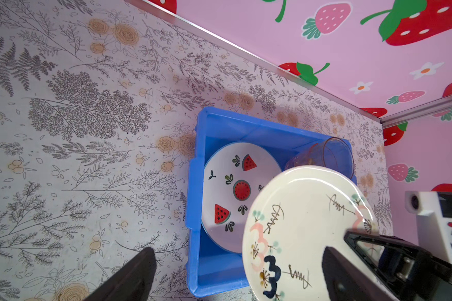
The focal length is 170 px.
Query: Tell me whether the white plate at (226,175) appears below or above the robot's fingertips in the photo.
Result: above
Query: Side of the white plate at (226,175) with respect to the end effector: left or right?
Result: left
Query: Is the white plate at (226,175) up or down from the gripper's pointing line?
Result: down
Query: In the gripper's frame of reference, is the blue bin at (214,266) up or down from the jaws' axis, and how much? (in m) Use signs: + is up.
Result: -0.183
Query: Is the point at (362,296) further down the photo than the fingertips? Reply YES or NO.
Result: YES
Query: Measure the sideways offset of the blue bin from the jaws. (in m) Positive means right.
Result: -0.040
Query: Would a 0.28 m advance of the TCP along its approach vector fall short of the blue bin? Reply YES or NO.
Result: NO
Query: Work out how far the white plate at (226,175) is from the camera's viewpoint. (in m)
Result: 0.345
